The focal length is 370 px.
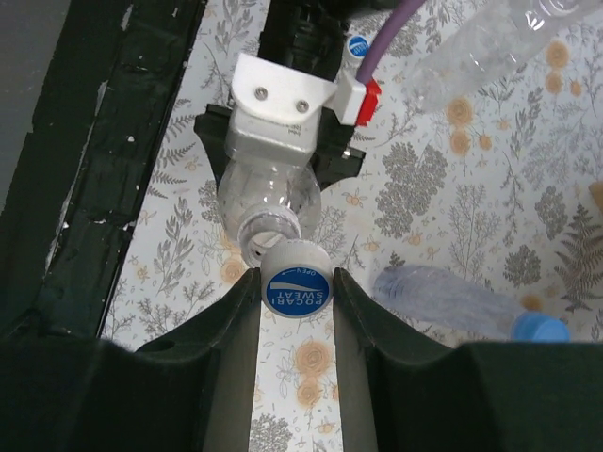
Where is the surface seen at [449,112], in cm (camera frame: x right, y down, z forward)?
(19.2, -15.3, 47.9)

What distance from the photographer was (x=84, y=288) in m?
0.389

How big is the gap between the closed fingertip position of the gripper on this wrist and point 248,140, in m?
0.067

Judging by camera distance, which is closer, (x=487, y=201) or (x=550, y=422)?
(x=550, y=422)

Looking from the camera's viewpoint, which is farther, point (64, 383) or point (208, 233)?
point (208, 233)

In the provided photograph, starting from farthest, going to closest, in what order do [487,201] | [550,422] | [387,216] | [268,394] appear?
[487,201] → [387,216] → [268,394] → [550,422]

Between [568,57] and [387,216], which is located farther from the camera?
[568,57]

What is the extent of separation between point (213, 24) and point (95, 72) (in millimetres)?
137

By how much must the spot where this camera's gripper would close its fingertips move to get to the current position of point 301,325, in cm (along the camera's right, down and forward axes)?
(0.1, 9.4, 28.9)

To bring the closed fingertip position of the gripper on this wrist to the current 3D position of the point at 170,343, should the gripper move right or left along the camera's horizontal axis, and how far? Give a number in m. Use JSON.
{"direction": "left", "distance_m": 0.025}

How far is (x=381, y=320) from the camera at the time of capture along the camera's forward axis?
9.2 cm

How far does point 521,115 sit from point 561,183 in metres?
0.114

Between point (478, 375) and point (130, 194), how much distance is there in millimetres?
421

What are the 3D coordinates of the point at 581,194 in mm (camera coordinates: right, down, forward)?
(403, -51, 527)

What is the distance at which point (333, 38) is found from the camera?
23.3 cm

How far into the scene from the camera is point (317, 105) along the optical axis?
0.575 ft

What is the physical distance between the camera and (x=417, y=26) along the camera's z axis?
0.467 metres

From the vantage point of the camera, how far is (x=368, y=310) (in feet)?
0.324

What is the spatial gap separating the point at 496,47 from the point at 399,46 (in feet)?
0.516

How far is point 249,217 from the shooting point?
17.2cm

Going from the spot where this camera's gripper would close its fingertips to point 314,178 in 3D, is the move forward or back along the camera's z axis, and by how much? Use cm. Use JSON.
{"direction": "forward", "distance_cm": 6.5}

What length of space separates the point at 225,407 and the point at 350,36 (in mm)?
476

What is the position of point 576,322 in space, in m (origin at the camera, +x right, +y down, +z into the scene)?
(0.396, 0.133, 0.528)

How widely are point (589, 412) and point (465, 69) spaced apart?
1.323 feet

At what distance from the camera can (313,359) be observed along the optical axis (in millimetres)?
442

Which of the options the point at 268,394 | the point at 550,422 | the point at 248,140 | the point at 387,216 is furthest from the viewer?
the point at 387,216

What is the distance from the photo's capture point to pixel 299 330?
0.438 m
